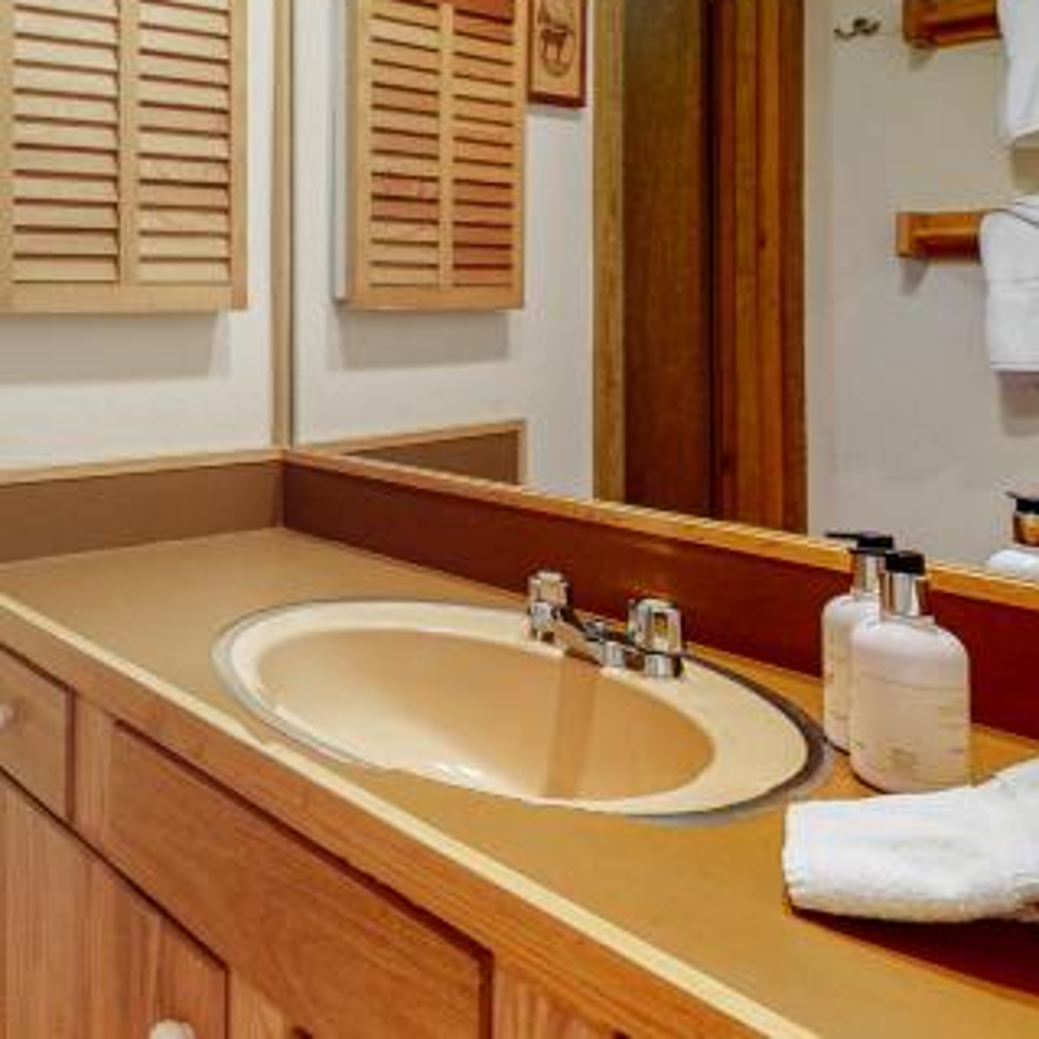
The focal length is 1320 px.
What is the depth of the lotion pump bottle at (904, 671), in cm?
88.2
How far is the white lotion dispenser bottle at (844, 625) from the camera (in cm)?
101.1
